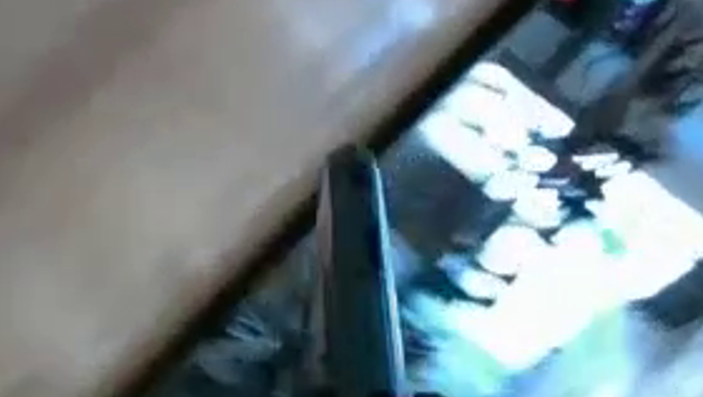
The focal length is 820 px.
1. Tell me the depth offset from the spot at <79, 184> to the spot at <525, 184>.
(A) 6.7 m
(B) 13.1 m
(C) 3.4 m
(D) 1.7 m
C
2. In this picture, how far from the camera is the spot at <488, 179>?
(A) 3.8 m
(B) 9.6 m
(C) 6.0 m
A
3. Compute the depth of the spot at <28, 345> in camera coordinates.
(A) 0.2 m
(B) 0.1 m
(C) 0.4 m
C
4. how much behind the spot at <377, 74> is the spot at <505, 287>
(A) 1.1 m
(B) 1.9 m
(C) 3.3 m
C
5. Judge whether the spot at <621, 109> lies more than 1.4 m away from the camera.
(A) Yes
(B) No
A
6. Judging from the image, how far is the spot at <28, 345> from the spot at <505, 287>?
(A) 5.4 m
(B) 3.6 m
B
